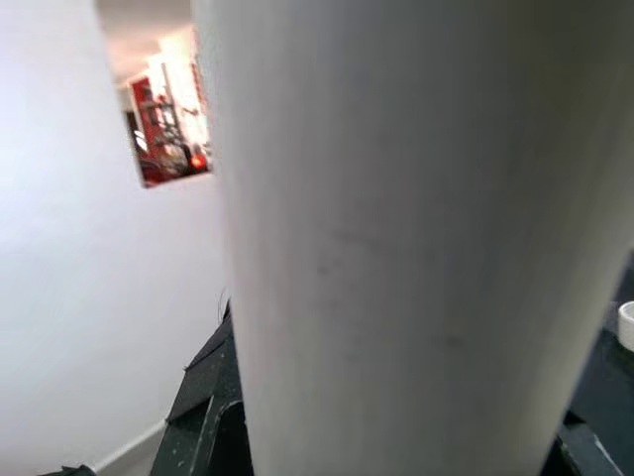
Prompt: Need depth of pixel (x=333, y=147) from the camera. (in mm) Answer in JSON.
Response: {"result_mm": 47}

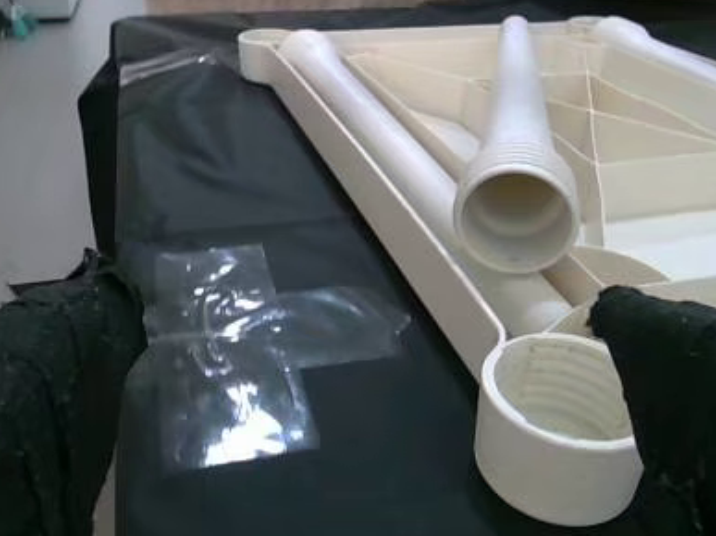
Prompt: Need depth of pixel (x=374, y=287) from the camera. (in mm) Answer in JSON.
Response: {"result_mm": 352}

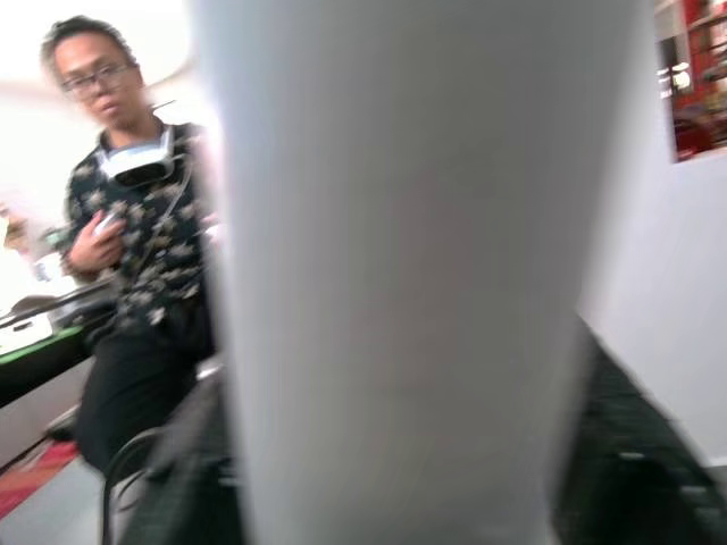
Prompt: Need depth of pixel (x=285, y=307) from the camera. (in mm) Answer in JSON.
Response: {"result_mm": 64}

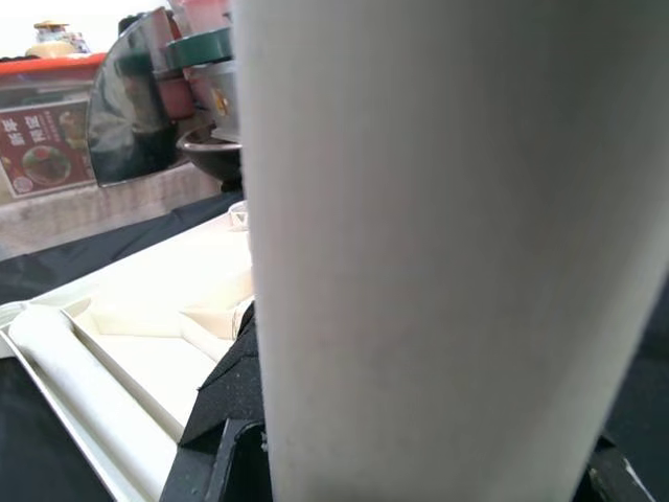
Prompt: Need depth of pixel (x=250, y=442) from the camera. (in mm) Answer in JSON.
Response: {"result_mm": 66}

